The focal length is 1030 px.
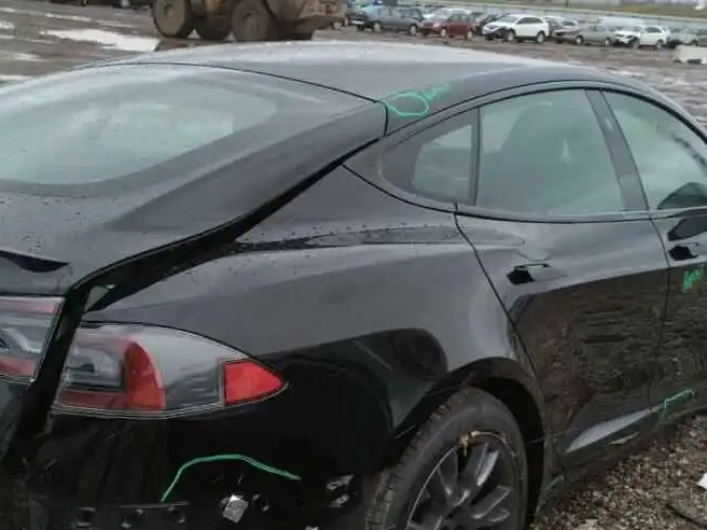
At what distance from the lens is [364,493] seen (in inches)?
89.0

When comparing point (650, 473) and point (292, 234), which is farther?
point (650, 473)

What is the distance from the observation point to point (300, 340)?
2099 mm

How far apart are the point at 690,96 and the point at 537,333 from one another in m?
23.7

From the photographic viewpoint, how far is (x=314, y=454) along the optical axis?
214 centimetres

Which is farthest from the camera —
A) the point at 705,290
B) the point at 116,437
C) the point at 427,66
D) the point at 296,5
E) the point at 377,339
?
the point at 296,5

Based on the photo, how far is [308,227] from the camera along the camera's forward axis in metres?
2.31

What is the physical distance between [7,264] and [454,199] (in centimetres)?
123

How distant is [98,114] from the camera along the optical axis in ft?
9.25

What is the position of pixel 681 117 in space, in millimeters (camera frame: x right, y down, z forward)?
(1242, -551, 3981)

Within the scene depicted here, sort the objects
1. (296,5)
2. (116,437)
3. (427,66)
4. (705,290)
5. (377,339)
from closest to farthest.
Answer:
(116,437)
(377,339)
(427,66)
(705,290)
(296,5)

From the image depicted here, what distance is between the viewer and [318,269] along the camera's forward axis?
222 centimetres

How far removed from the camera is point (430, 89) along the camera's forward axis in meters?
2.88

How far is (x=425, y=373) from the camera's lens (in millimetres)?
2347

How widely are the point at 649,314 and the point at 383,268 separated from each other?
1342 millimetres

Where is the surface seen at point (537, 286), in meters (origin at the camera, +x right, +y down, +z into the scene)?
(0.50, 0.06, 2.81)

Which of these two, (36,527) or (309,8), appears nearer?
(36,527)

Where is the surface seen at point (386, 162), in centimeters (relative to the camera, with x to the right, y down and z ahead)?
(8, -25, 259)

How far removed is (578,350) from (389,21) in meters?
47.6

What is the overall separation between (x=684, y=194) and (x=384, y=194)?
167 cm

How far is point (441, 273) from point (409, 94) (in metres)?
0.57

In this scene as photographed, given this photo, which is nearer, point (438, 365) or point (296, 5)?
point (438, 365)

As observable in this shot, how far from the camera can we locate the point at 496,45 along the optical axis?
45661 mm
